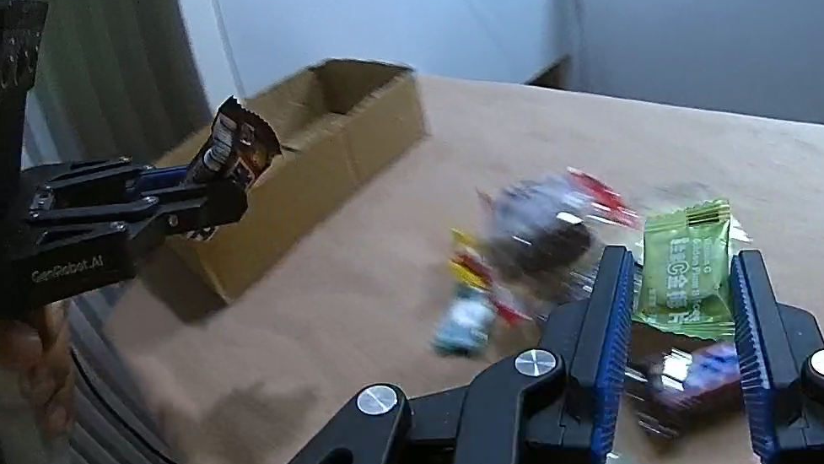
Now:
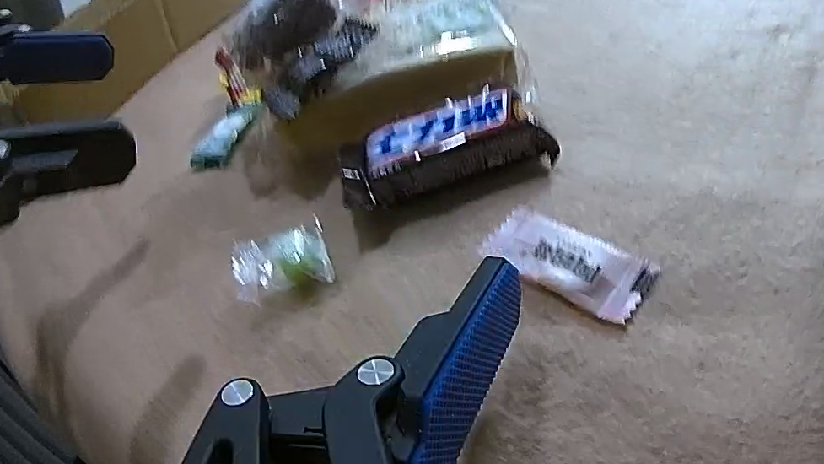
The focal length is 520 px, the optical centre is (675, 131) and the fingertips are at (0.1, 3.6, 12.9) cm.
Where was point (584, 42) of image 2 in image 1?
[791, 249]
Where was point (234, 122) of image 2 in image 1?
[475, 311]
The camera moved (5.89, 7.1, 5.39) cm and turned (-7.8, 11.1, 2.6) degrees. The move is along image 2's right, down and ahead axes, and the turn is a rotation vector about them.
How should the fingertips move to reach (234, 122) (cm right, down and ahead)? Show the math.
Same point in image 1: (475, 311)
Lens distortion: too large to triangulate
Depth by eye: about 18.2 cm
Right of the camera: about -21.1 cm
Down from the camera: about -0.4 cm
Offset = (right, down, depth) - fingertips = (-21.1, -0.4, 18.2) - (0.1, 3.6, 12.9) = (-21.2, -4.0, 5.3) cm
Between the fingers? no
